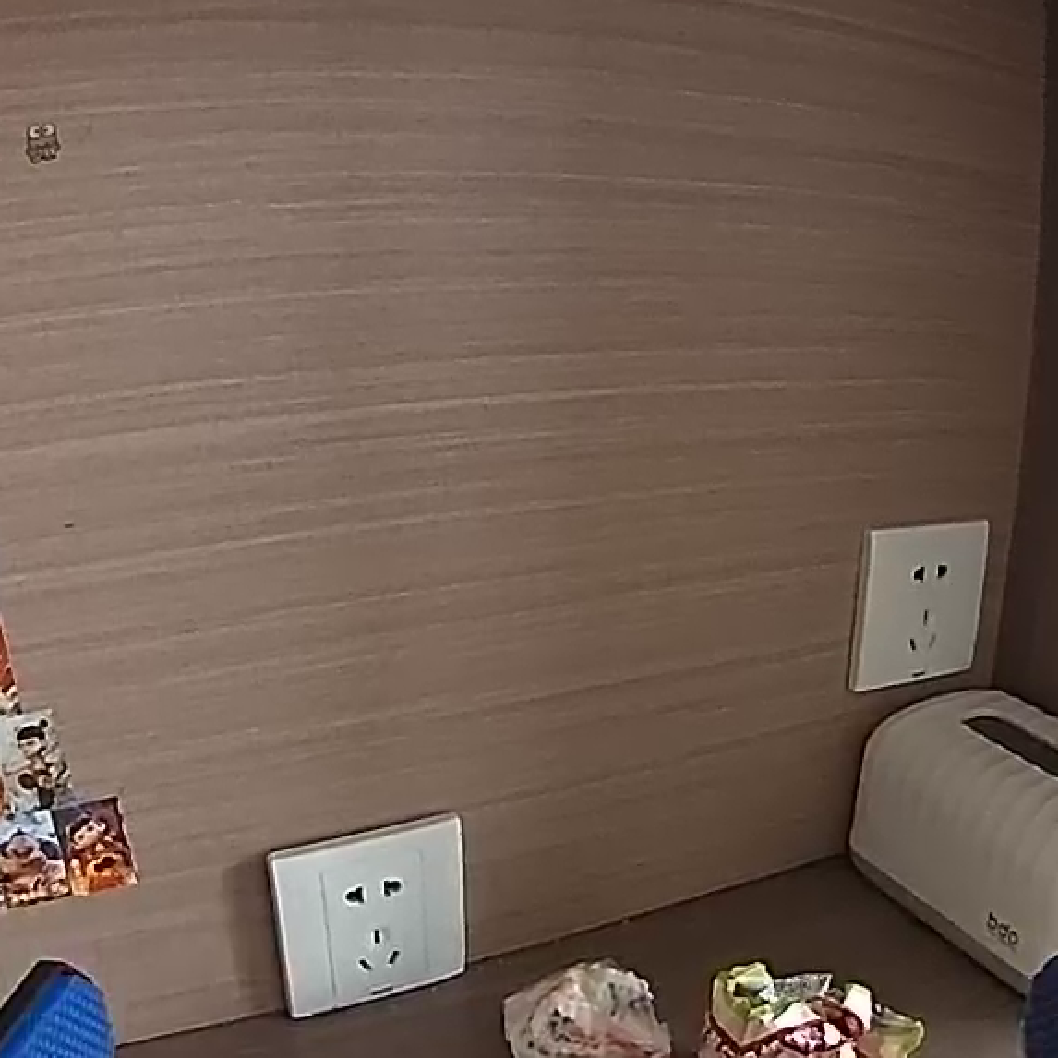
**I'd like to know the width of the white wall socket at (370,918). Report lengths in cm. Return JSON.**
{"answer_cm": 8.4}

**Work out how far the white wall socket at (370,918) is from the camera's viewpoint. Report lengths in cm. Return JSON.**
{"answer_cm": 47.7}

